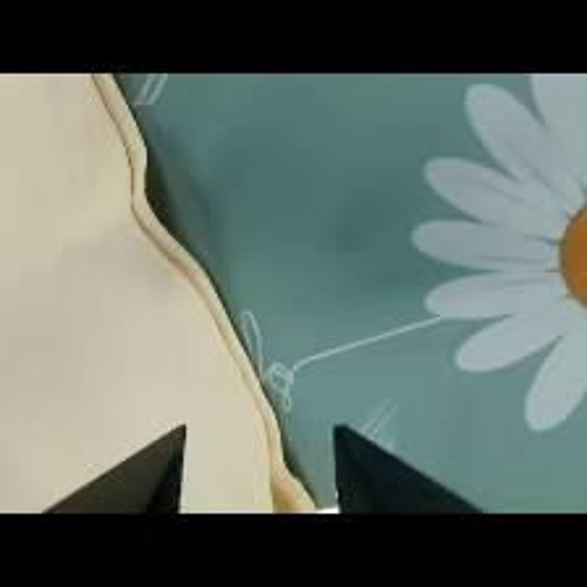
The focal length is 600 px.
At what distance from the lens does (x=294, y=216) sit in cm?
21.9

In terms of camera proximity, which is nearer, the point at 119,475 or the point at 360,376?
the point at 119,475

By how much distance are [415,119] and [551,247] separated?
2.18 inches

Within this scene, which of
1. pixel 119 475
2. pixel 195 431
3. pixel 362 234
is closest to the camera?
pixel 119 475

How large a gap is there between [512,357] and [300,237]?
8.4 centimetres

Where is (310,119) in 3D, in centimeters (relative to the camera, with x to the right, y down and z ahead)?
(1.8, -6.9, 19.9)

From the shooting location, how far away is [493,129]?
17.2 cm

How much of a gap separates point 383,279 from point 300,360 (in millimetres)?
54

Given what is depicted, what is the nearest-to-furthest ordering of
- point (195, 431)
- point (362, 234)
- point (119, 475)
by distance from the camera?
point (119, 475) → point (362, 234) → point (195, 431)

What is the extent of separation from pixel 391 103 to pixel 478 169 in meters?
0.033

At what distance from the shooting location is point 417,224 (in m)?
0.195

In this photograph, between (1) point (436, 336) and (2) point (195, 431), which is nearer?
(1) point (436, 336)

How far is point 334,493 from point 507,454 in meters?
0.082

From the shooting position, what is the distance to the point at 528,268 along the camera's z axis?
0.182 m

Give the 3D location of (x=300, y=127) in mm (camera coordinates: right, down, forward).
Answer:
(15, -67, 203)

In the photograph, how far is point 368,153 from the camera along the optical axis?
19.4cm

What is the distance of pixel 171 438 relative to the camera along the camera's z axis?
179mm

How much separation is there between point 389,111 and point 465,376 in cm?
9.3

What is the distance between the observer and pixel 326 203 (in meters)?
0.209

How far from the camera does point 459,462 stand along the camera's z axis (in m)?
0.225

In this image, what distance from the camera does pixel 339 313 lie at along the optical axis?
22.6cm

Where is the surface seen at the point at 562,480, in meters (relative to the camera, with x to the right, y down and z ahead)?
(0.105, 0.053, 0.206)

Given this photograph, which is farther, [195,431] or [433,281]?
[195,431]
